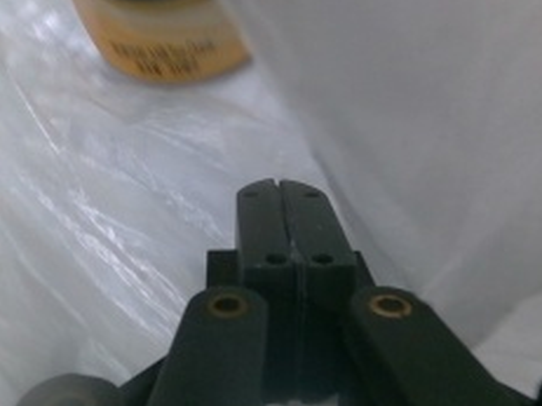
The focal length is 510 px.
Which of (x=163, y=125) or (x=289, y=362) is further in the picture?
(x=163, y=125)

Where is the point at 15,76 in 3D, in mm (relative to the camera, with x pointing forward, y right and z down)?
(156, -82, -41)

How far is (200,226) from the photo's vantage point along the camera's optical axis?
11.3 cm

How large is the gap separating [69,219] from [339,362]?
73mm

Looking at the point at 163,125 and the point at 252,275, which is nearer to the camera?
the point at 252,275

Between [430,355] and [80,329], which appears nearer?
[430,355]

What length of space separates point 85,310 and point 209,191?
39mm

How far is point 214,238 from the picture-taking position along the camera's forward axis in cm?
11.2

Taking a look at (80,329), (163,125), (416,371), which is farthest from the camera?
(163,125)

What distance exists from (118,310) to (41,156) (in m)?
0.059

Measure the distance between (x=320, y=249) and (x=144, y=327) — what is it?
4.0 cm

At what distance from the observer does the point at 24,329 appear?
3.90 inches

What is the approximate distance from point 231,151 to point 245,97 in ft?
0.069

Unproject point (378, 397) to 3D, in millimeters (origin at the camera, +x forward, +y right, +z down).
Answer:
(62, 13, 23)

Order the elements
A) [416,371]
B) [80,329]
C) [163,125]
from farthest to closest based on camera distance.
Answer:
[163,125] > [80,329] > [416,371]

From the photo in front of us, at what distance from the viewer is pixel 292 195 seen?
0.098 metres

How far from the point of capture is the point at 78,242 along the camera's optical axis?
0.112 meters

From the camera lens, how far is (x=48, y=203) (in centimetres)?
12.2

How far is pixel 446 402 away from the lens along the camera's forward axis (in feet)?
0.182

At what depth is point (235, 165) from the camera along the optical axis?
12.9 centimetres

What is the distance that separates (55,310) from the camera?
0.102 metres

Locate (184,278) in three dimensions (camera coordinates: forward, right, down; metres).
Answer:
(0.102, -0.018, 0.015)

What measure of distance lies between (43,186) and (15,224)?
0.043ft
